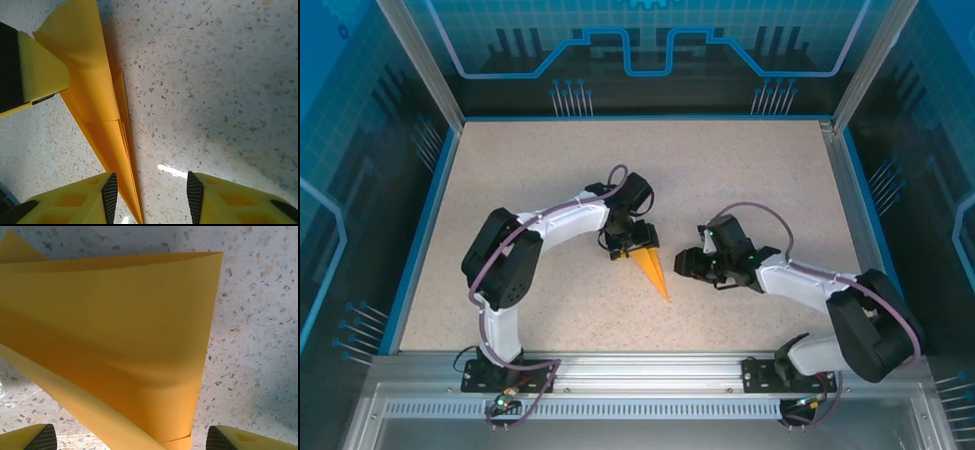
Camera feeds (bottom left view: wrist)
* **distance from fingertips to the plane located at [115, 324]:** 5 centimetres
